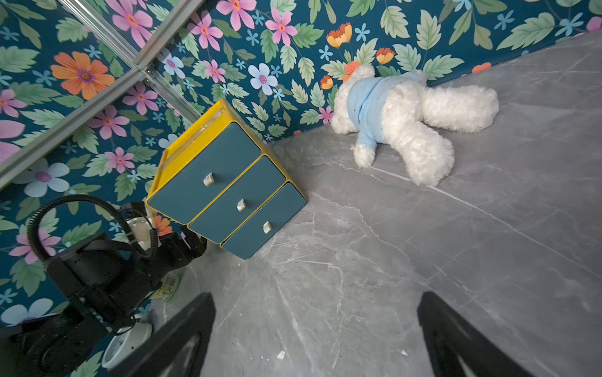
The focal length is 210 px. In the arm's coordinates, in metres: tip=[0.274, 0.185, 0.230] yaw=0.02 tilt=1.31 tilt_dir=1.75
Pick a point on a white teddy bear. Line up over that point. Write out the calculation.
White teddy bear: pixel (383, 107)
Spot straight below the gripper: (421, 372)
Error right in the image ≈ 0.071 m (measured in the arm's xy plane; from this camera angle, the point appears left of the landing spot)
Error up in the image ≈ 0.314 m
Image right, in the arm's axes = (cos(yaw), sin(yaw)) = (cos(0.02), sin(0.02)) = (1.000, 0.020)
Image up, in the arm's axes = (-sin(yaw), cos(yaw)) = (-0.020, 1.000)
Move = error right · image right + error up · image up = 0.071 · (1.000, 0.020) + 0.314 · (-0.020, 1.000) = (0.065, 0.315) m
Goal = tip + move = (0.274, 0.185) + (0.065, 0.315) = (0.339, 0.500) m
Length of the move = √(0.065² + 0.315²) = 0.322 m
Lined up to begin with (within 0.02 m)? 0.322 ≥ 0.02, so no
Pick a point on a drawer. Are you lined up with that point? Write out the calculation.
Drawer: pixel (287, 200)
Spot straight below the gripper: (421, 372)
Error right in the image ≈ -0.164 m
Error up in the image ≈ 0.263 m
Image right, in the arm's axes = (cos(yaw), sin(yaw)) = (cos(0.02), sin(0.02)) = (1.000, 0.020)
Image up, in the arm's axes = (-sin(yaw), cos(yaw)) = (-0.020, 1.000)
Move = error right · image right + error up · image up = -0.164 · (1.000, 0.020) + 0.263 · (-0.020, 1.000) = (-0.169, 0.260) m
Goal = tip + move = (0.274, 0.185) + (-0.169, 0.260) = (0.105, 0.445) m
Length of the move = √((-0.169)² + 0.260²) = 0.310 m
Lined up (within 0.02 m)? 0.310 ≥ 0.02, so no
